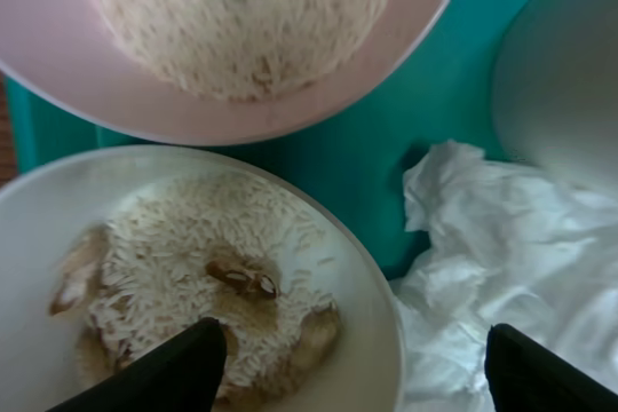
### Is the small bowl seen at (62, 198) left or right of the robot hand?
Looks like left.

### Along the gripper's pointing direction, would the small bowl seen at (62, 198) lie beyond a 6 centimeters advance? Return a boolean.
false

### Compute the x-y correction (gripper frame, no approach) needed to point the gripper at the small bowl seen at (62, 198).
Go 8.4 centimeters left and 2.8 centimeters up.

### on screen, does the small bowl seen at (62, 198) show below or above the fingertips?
In the image, the small bowl seen at (62, 198) is above the fingertips.

